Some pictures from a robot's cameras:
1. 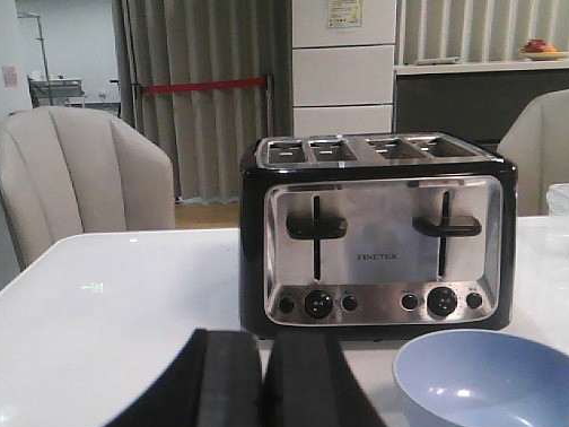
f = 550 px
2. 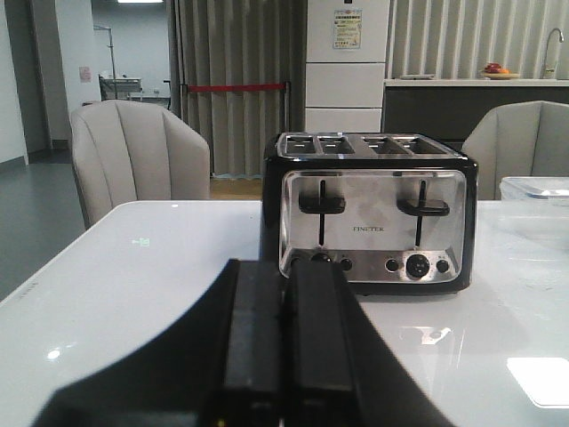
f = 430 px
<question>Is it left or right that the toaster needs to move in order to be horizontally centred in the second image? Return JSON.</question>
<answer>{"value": "left"}</answer>
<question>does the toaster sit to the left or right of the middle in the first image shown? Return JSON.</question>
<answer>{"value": "right"}</answer>
